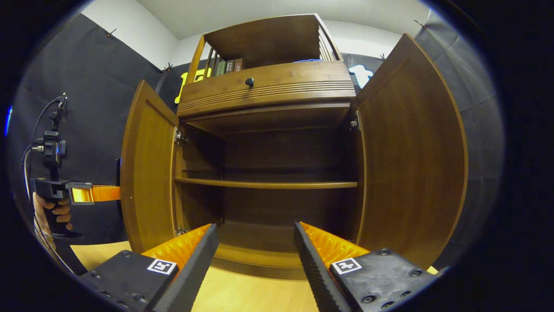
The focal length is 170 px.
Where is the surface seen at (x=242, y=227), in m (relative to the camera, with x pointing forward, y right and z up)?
(0.692, -0.148, -0.373)

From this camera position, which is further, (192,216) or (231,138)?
(231,138)

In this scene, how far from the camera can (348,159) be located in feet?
1.576

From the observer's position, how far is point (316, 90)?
0.399 metres

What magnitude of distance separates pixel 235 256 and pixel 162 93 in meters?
1.251

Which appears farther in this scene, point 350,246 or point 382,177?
point 382,177

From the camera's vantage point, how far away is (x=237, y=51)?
0.747m

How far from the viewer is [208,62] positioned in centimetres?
65.9

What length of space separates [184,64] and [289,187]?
4.465 ft

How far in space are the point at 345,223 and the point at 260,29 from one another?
96.8 cm

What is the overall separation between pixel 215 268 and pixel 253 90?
654mm

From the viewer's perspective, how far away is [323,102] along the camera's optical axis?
1.321 ft

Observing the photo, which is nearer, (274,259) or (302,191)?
(274,259)

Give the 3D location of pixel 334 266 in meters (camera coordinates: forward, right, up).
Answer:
(0.069, 0.034, -0.068)

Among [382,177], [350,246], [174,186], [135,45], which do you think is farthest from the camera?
[135,45]

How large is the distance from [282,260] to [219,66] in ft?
3.313

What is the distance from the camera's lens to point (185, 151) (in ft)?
1.639

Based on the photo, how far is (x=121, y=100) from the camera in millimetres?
633

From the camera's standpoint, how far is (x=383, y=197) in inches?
9.93

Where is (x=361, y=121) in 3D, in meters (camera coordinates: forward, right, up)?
(0.340, 0.193, 0.084)

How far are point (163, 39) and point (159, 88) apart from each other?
48.51 inches

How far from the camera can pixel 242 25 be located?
0.555 m

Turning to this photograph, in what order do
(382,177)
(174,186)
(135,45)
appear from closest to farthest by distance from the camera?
(382,177), (174,186), (135,45)
